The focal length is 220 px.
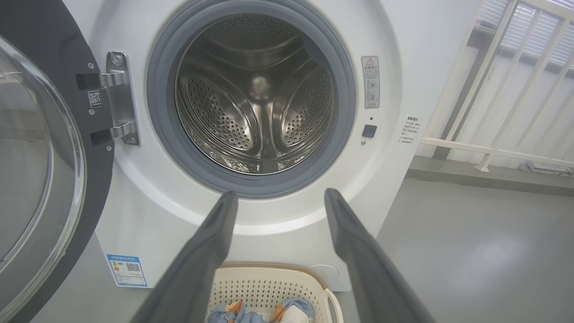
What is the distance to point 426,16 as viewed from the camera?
29.8 cm

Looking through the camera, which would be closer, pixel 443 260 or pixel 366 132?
pixel 366 132

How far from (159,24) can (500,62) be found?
177.2cm

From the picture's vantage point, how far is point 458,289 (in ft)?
2.250

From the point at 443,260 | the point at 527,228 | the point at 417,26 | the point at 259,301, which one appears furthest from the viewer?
the point at 527,228

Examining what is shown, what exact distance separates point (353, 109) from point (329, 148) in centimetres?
7.8

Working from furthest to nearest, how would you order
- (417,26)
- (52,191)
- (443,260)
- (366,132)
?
1. (443,260)
2. (366,132)
3. (417,26)
4. (52,191)

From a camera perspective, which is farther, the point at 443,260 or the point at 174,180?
the point at 443,260

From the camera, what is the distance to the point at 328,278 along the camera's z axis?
0.553 metres

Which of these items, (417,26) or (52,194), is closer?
(52,194)

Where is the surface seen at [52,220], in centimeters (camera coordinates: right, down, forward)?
(-26.1, 5.2, 23.3)

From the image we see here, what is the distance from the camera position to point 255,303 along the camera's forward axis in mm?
523

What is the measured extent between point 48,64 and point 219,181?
0.269m

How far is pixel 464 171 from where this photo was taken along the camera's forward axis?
1.450m

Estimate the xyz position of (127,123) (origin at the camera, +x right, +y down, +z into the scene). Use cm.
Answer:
(-25.0, -7.9, 33.7)

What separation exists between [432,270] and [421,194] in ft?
1.953

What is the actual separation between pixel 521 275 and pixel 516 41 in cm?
128.1

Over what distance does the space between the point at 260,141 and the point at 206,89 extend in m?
0.234

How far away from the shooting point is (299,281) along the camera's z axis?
50.5 cm

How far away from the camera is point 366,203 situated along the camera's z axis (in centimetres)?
44.6

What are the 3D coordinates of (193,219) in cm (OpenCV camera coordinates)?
(-18.5, 9.0, 43.2)

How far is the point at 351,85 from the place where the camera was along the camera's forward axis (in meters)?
0.350

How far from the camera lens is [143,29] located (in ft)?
0.951
